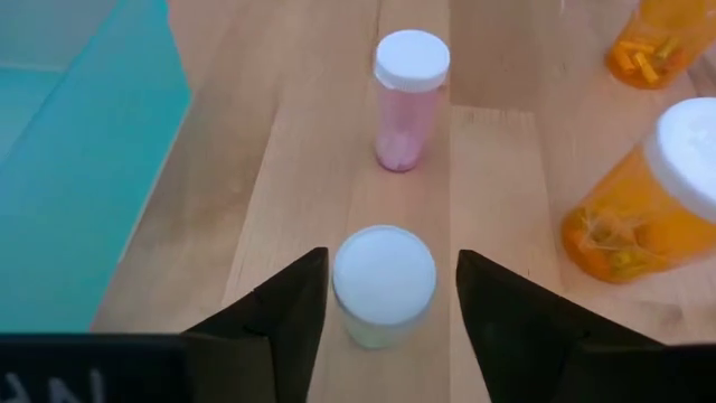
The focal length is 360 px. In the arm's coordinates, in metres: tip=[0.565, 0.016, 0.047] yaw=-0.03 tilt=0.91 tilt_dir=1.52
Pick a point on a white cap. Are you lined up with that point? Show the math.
White cap: at (386, 284)
Where the gripper would land if lowered straight down: (395, 268)
Error right in the picture ≈ -0.005 m
Error up in the picture ≈ -0.011 m
Picture right, in the arm's axes = (cos(yaw), sin(yaw)) = (cos(-0.03), sin(-0.03)) = (1.000, -0.030)
Picture up, in the arm's axes = (-sin(yaw), cos(yaw)) = (0.030, 1.000)
Move = error right × picture right + error up × picture up = -0.005 × (1.000, -0.030) + (-0.011) × (0.030, 1.000) = (-0.005, -0.011) m
Goal = tip + move = (0.565, 0.016) + (-0.005, -0.011) = (0.560, 0.005) m
Distance to move = √((-0.005)² + (-0.011)²) = 0.012 m
Lined up (within 0.02 m)? 0.012 < 0.02, so yes
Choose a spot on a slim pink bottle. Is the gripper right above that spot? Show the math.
Slim pink bottle: at (408, 99)
Where the gripper would land if lowered straight down: (395, 268)
Error right in the picture ≈ 0.008 m
Error up in the picture ≈ 0.063 m
Picture right, in the arm's axes = (cos(yaw), sin(yaw)) = (cos(-0.03), sin(-0.03)) = (1.000, -0.030)
Picture up, in the arm's axes = (-sin(yaw), cos(yaw)) = (0.030, 1.000)
Move = error right × picture right + error up × picture up = 0.008 × (1.000, -0.030) + 0.063 × (0.030, 1.000) = (0.010, 0.063) m
Goal = tip + move = (0.565, 0.016) + (0.010, 0.063) = (0.575, 0.079) m
Distance to move = √(0.010² + 0.063²) = 0.064 m
Lined up (within 0.02 m)? 0.064 ≥ 0.02, so no
